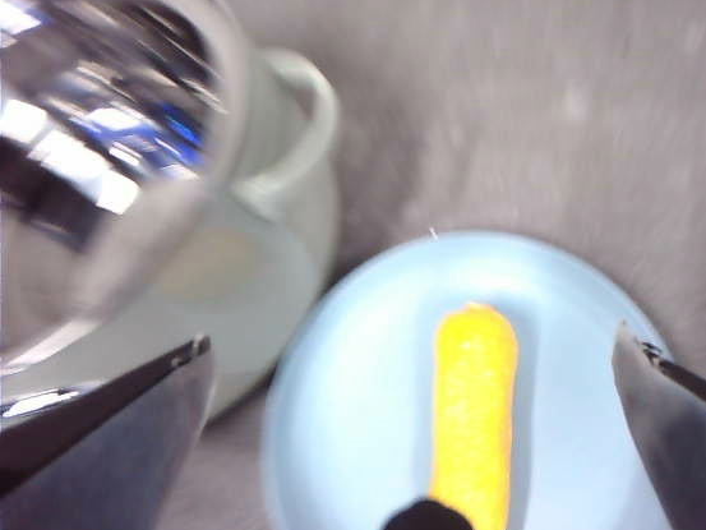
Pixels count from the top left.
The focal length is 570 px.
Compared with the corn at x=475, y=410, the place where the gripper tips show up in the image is higher.
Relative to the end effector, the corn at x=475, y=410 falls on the right.
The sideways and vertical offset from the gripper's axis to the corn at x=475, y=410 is 0.026 meters to the right and 0.093 meters down.
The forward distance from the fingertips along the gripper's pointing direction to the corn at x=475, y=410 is 0.099 meters.
